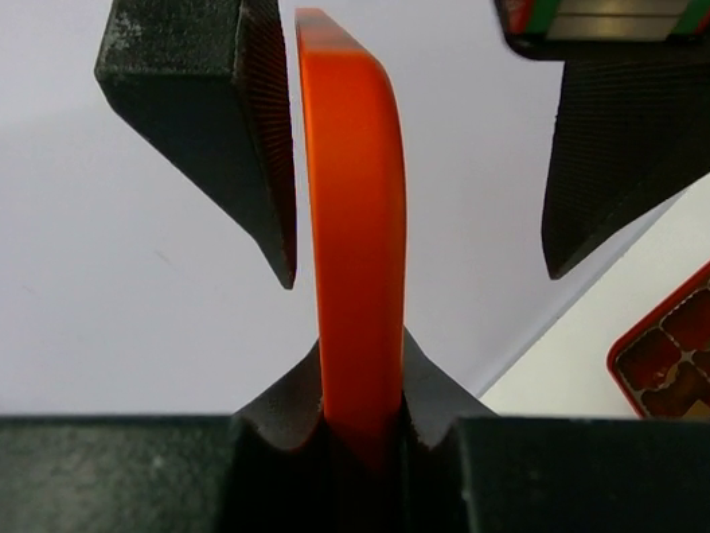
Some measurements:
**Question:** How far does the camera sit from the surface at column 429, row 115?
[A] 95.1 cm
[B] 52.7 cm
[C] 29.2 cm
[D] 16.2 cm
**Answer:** [B]

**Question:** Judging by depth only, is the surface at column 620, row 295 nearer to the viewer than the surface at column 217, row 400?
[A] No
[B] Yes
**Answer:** [B]

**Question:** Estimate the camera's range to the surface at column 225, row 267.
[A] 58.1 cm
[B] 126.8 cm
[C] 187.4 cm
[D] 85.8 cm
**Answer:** [A]

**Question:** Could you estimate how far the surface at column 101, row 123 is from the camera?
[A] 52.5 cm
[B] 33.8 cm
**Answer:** [A]

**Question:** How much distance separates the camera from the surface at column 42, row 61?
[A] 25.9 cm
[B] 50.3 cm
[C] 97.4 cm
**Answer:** [B]

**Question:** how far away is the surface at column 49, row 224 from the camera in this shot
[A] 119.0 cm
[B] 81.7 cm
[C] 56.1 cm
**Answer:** [C]

